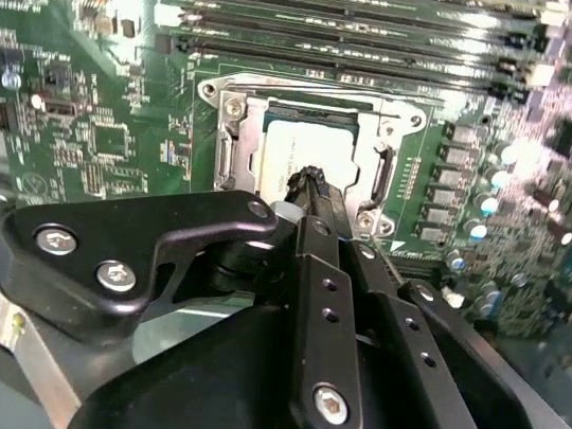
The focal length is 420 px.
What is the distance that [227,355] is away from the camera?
74 mm

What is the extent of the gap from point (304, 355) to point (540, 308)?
227mm

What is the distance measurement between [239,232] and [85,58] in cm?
12.9

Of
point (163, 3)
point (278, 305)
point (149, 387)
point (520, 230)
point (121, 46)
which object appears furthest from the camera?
point (520, 230)

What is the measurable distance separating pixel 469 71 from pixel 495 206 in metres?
0.066

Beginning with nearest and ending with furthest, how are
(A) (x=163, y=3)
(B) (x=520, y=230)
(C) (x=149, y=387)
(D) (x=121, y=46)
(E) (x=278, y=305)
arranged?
(C) (x=149, y=387), (E) (x=278, y=305), (A) (x=163, y=3), (D) (x=121, y=46), (B) (x=520, y=230)

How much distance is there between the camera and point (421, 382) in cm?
7.8

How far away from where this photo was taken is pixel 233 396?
0.218ft

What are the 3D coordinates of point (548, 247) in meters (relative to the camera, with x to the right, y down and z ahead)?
(0.141, 0.018, 0.223)

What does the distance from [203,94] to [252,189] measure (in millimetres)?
48

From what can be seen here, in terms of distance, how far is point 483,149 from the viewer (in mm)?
200

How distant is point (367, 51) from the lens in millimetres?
178

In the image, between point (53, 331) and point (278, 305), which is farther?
point (278, 305)

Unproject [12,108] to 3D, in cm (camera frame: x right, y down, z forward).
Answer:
(-12.6, -4.9, 19.2)

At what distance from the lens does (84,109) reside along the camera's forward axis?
19.2 cm

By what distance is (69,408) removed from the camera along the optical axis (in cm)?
6.5

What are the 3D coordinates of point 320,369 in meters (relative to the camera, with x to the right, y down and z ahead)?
(0.006, 0.026, 0.069)

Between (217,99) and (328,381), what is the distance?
0.150m

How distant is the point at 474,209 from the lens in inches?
8.40

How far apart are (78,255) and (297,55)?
136 millimetres

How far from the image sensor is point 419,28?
0.174m

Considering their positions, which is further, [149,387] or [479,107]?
[479,107]

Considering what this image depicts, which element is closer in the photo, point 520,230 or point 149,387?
point 149,387
